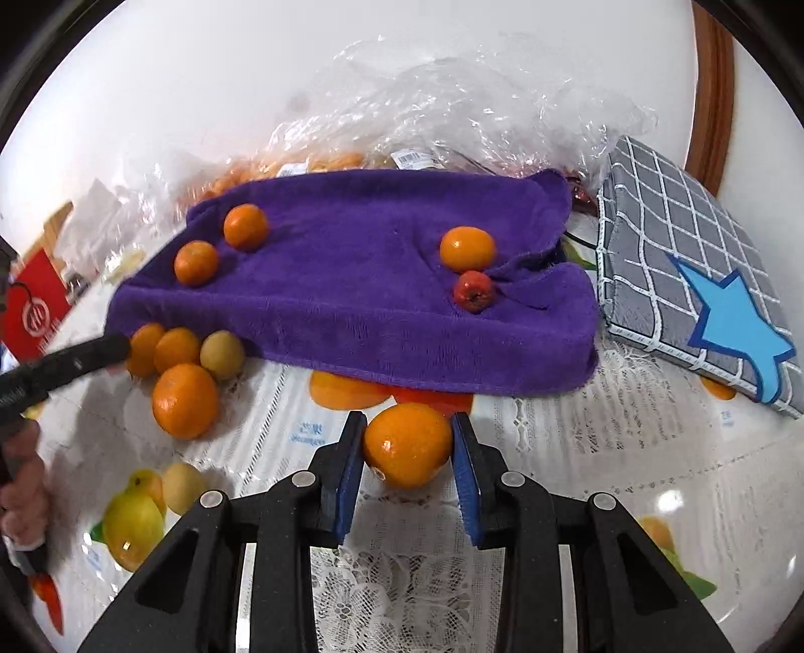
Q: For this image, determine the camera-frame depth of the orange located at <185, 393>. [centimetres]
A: 12 centimetres
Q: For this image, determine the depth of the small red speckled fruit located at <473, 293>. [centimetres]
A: 16 centimetres
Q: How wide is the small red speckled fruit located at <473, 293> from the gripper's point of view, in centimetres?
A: 2 centimetres
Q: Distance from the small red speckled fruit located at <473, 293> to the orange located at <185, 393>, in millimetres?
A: 157 millimetres
